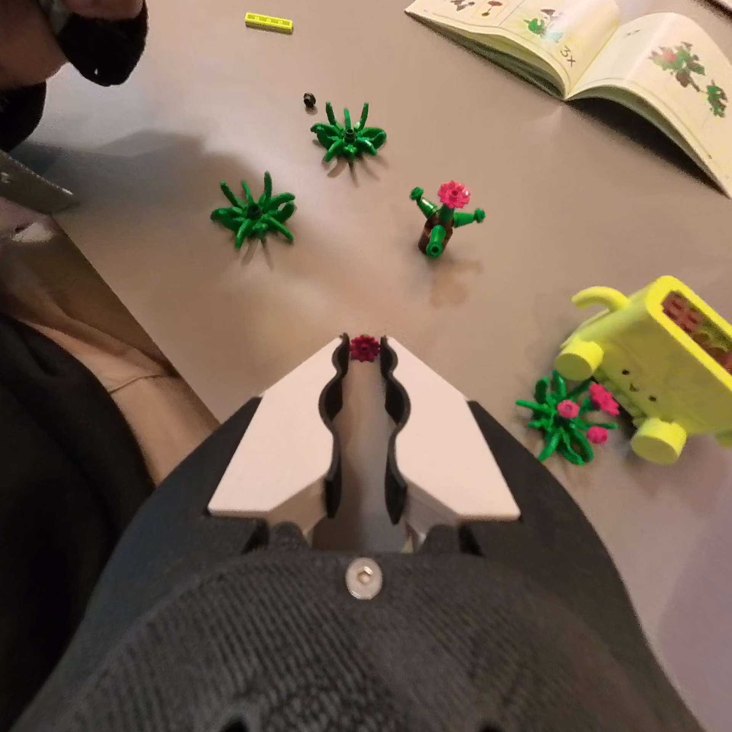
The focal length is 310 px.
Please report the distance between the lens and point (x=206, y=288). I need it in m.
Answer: Close to 0.159 m.
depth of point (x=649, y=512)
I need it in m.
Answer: I'd estimate 0.146 m.
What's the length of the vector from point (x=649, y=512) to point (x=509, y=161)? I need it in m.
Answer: Roughly 0.214 m.
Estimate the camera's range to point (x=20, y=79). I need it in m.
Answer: Maybe 0.137 m.
